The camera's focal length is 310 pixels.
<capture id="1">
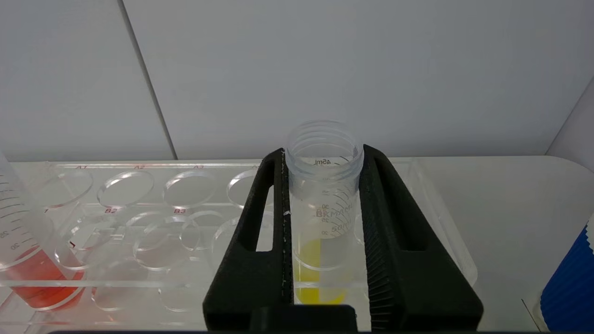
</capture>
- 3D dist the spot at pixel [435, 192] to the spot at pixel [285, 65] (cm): 17.0
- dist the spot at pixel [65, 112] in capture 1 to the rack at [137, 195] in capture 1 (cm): 11.6
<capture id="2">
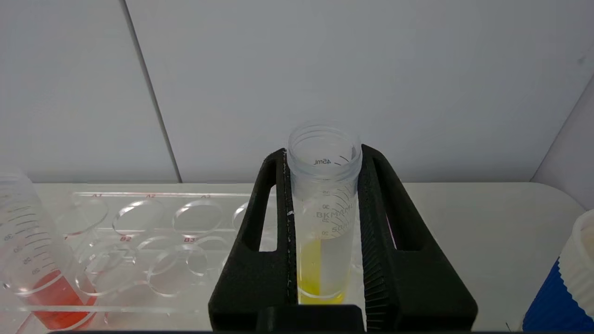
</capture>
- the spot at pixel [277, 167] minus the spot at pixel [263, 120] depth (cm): -17.4
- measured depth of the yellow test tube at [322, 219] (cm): 12.2
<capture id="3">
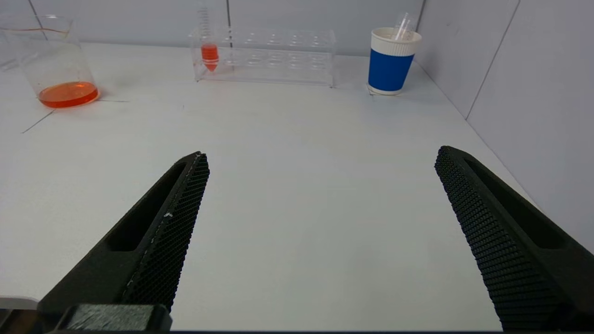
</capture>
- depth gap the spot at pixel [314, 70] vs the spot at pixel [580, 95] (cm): 26.0
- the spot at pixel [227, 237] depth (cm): 26.4
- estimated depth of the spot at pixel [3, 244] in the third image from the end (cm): 14.4
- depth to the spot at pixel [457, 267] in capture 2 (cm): 23.3
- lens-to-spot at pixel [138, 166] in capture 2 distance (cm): 32.7
